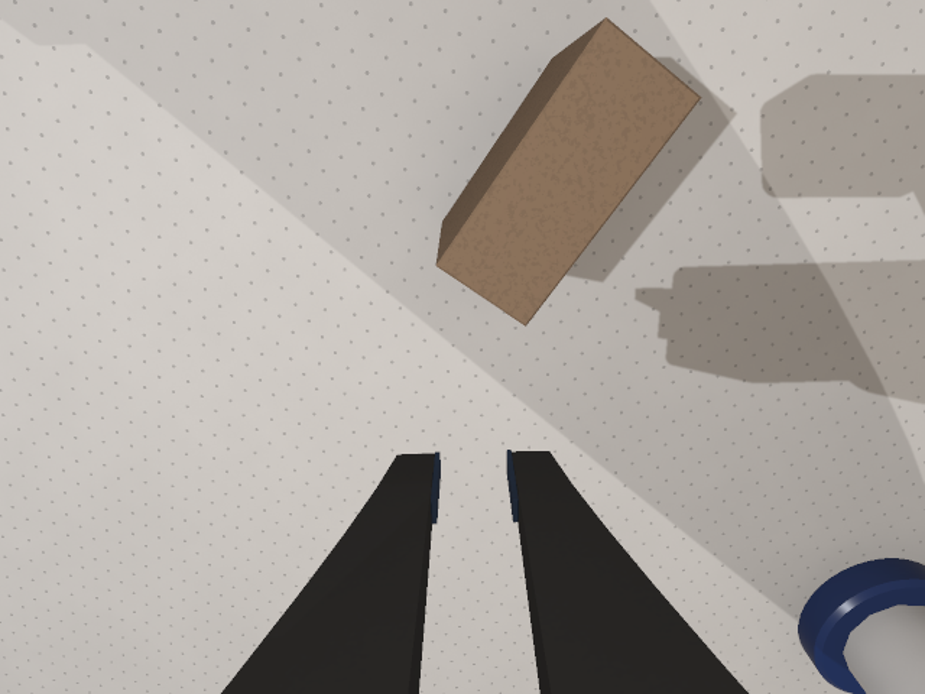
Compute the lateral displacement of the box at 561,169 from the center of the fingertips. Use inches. About 1.0 inches to the right.
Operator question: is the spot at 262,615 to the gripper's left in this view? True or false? True
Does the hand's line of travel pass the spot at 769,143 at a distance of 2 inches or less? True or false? False
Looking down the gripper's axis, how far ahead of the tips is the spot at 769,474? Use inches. Estimated 7.4 inches.
